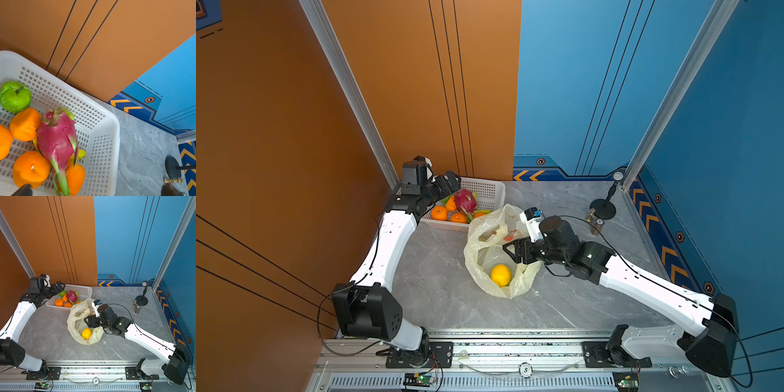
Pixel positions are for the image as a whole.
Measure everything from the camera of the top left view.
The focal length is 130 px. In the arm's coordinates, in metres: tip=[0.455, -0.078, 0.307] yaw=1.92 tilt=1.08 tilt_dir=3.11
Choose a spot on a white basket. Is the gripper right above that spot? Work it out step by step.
White basket: pixel (115, 126)
Where the gripper would land: (26, 191)
Gap right in the image ~ 0.191 m
Gap up in the image ~ 0.163 m
Image right, in the arm's axes = (cos(yaw), sin(yaw)) = (cos(1.92), sin(1.92)) = (-0.342, 0.940)
Image up, in the arm's axes = (-sin(yaw), cos(yaw)) = (-0.940, -0.342)
Move = gap right * image right + gap up * image up = 0.191 * (-0.342, 0.940) + 0.163 * (-0.940, -0.342) = (-0.219, 0.124) m
Target = tip + move = (0.455, -0.078) + (-0.219, 0.124) = (0.236, 0.046) m
Distance to move = sqrt((-0.219)**2 + 0.124**2) = 0.252 m
Lined up (within 0.02 m)? 0.252 >= 0.02, so no
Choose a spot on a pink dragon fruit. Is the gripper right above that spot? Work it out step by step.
Pink dragon fruit: pixel (58, 139)
Where the gripper would land: (26, 191)
Gap right in the image ~ 0.020 m
Gap up in the image ~ 0.089 m
Image right, in the arm's axes = (cos(yaw), sin(yaw)) = (cos(1.92), sin(1.92)) = (-0.342, 0.940)
Image up, in the arm's axes = (-sin(yaw), cos(yaw)) = (-0.940, -0.342)
Move = gap right * image right + gap up * image up = 0.020 * (-0.342, 0.940) + 0.089 * (-0.940, -0.342) = (-0.090, -0.012) m
Target = tip + move = (0.455, -0.078) + (-0.090, -0.012) = (0.365, -0.090) m
Distance to move = sqrt((-0.090)**2 + (-0.012)**2) = 0.091 m
Lined up (within 0.02 m)? 0.091 >= 0.02, so no
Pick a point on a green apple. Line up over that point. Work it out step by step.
Green apple: pixel (14, 99)
Where the gripper would land: (26, 191)
Gap right in the image ~ -0.075 m
Gap up in the image ~ 0.172 m
Image right, in the arm's axes = (cos(yaw), sin(yaw)) = (cos(1.92), sin(1.92)) = (-0.342, 0.940)
Image up, in the arm's axes = (-sin(yaw), cos(yaw)) = (-0.940, -0.342)
Move = gap right * image right + gap up * image up = -0.075 * (-0.342, 0.940) + 0.172 * (-0.940, -0.342) = (-0.136, -0.129) m
Target = tip + move = (0.455, -0.078) + (-0.136, -0.129) = (0.319, -0.207) m
Distance to move = sqrt((-0.136)**2 + (-0.129)**2) = 0.187 m
Lined up already (within 0.02 m)? 0.187 >= 0.02, so no
